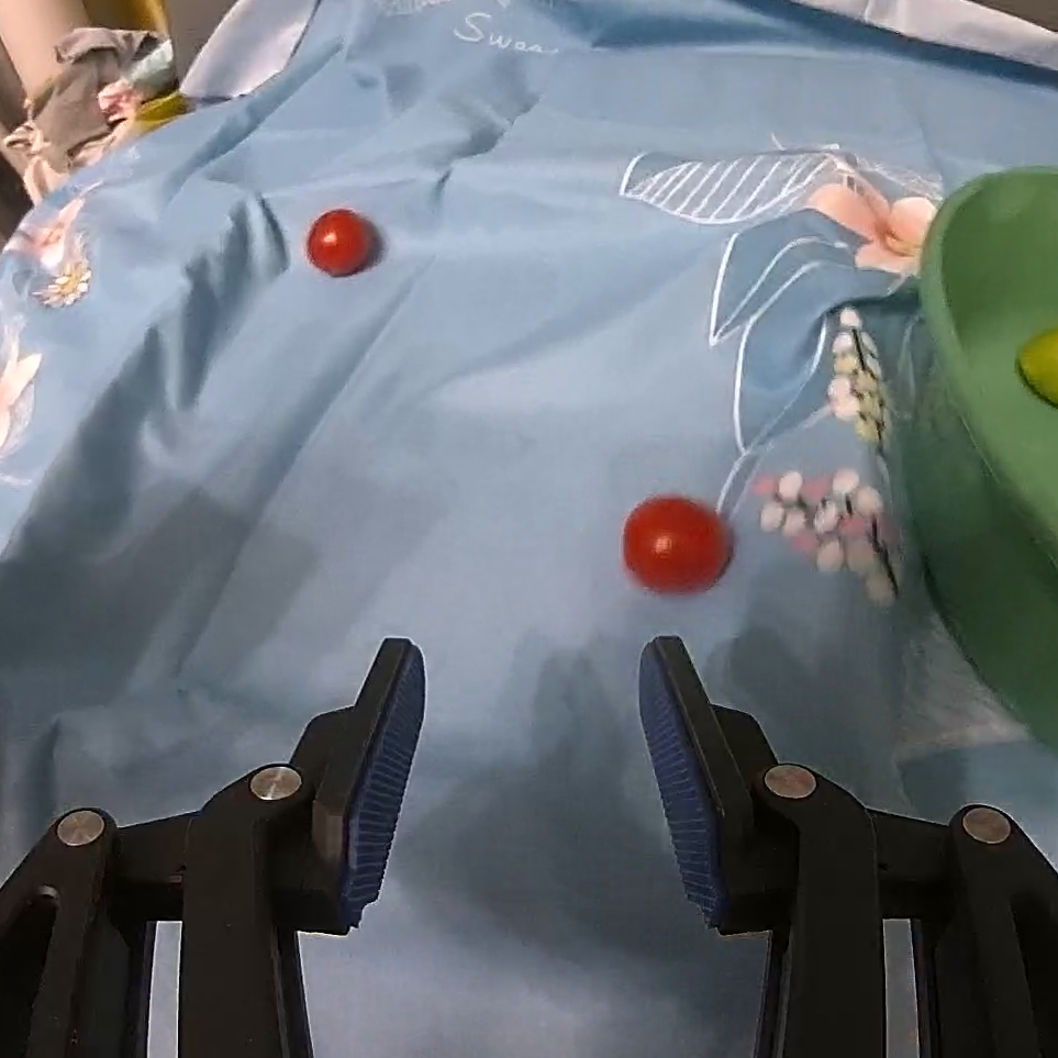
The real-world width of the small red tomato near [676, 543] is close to 2.9 cm.
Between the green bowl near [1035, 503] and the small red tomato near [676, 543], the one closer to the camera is the green bowl.
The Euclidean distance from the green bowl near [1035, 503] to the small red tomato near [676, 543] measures 9.3 cm.
